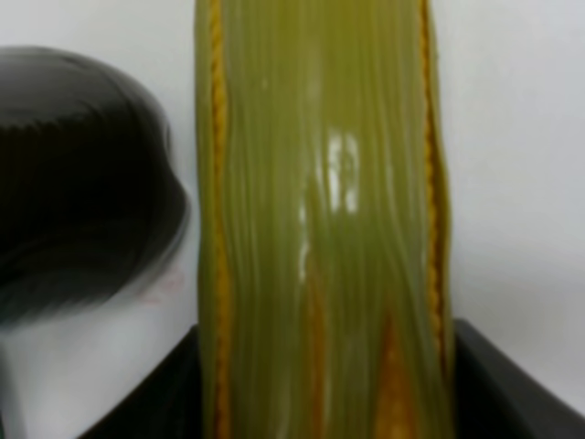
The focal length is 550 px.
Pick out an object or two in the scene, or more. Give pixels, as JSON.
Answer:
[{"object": "cob", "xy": [320, 229]}]

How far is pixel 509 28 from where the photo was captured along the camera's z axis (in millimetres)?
123

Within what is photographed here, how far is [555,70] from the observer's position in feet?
0.399

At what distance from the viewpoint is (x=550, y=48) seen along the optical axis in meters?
0.121
